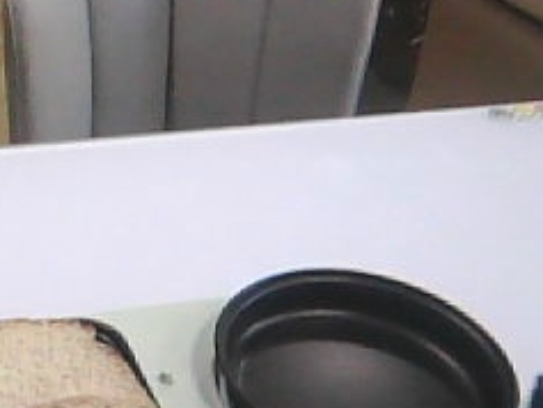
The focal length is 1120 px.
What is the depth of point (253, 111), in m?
1.494
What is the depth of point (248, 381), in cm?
60.7
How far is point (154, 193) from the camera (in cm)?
88.6
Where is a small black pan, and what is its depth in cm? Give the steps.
Position in the image: (353, 372)
Edge pixels: (218, 378), (514, 378)
Size in the image = 514 - 218 = 296 px
Real size ≈ 16.3 cm
Depth = focal length · real size / size in the image = 1120 · 16.3 / 296 = 61.7 cm
